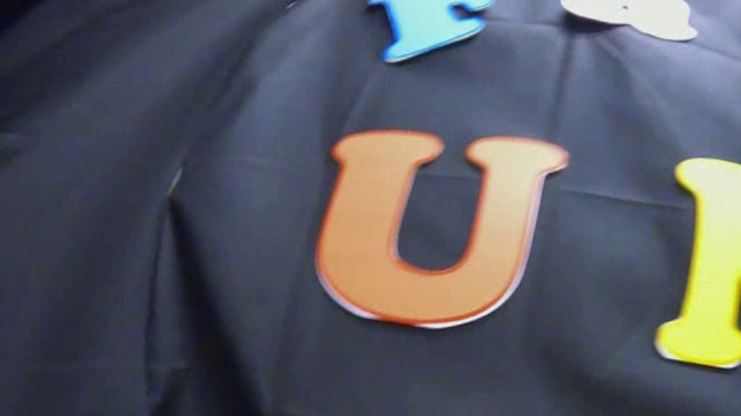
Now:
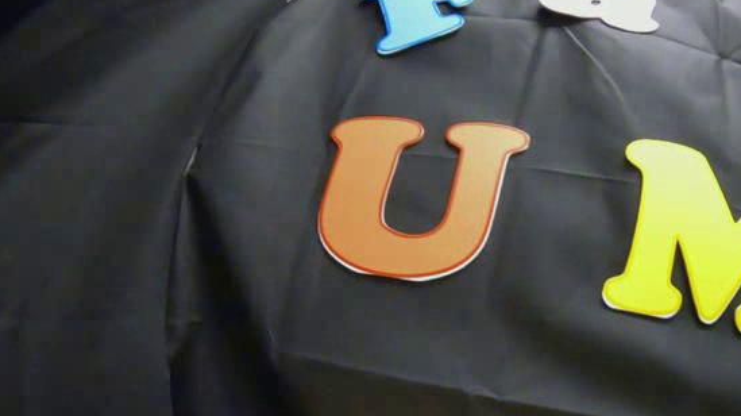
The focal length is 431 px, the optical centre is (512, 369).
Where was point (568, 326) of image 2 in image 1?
[618, 381]
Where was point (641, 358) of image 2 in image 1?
[701, 415]
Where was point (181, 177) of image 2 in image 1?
[164, 199]
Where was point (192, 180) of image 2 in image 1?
[175, 203]
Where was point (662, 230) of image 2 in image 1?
[722, 264]
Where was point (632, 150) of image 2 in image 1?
[684, 171]
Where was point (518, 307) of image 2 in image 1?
[560, 358]
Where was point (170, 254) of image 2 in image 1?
[154, 289]
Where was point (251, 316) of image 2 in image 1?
[242, 365]
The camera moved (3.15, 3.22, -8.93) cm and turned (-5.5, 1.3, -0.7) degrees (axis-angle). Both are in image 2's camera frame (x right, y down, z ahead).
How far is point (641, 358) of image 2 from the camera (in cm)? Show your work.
Same point in image 1: (701, 415)
Lens distortion: too large to triangulate
Depth ≈ 53.2 cm
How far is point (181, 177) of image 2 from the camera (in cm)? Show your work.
Same point in image 1: (164, 199)
Lens distortion: too large to triangulate
Depth ≈ 48.9 cm
